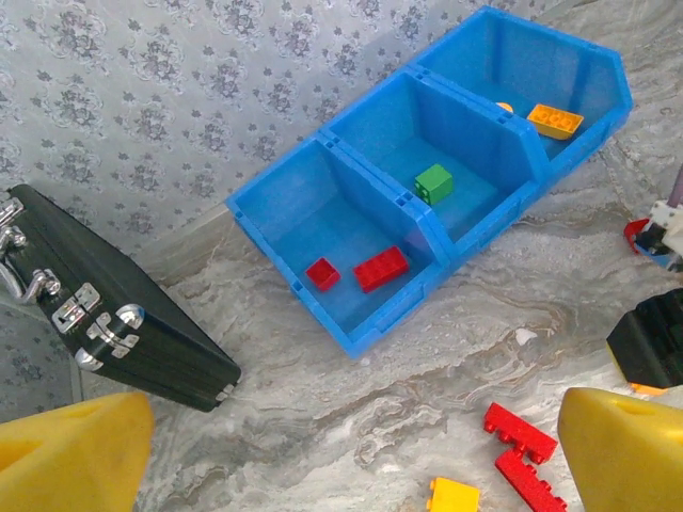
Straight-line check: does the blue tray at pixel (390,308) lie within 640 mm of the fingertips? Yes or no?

Yes.

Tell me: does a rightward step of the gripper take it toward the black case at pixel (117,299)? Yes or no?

No.

